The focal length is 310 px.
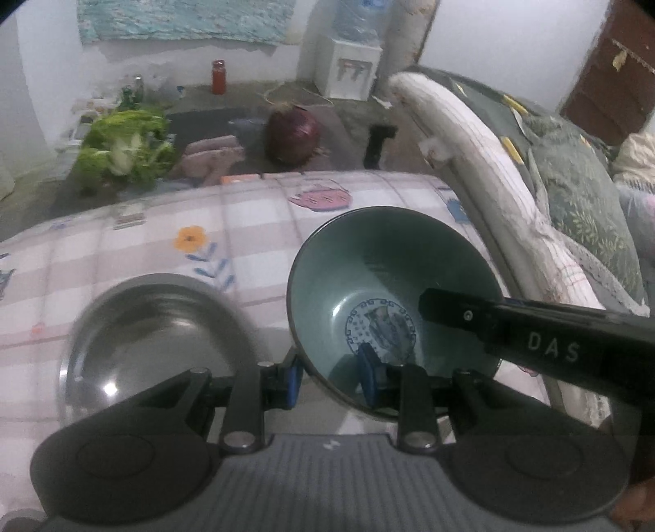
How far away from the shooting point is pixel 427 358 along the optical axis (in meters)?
0.169

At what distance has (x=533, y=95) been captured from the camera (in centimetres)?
179.8

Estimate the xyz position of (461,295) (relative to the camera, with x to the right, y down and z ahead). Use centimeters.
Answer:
(6.5, 0.8, 14.3)

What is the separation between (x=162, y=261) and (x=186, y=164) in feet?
0.779

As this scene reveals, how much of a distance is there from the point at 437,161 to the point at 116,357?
0.515m

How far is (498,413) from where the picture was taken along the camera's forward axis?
0.206 ft

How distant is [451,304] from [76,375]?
258 mm

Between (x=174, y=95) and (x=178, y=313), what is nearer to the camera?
(x=178, y=313)

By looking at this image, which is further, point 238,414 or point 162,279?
point 162,279

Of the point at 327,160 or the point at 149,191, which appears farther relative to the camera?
the point at 327,160

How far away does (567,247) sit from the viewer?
12.75 inches

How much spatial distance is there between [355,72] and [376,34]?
260 mm

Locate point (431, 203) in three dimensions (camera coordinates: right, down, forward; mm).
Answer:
(138, -103, 390)

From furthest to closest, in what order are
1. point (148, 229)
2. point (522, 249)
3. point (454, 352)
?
point (522, 249)
point (148, 229)
point (454, 352)

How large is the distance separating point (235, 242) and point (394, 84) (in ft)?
1.682

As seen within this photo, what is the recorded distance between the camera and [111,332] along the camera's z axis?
0.191 metres

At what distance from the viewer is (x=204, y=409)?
8.0 centimetres

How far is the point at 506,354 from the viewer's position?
0.108 m

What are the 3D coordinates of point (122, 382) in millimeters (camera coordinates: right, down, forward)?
(-163, 81, 188)

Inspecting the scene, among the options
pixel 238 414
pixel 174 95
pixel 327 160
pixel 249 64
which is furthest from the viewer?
pixel 249 64

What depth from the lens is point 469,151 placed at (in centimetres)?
40.0

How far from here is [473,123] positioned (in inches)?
16.70
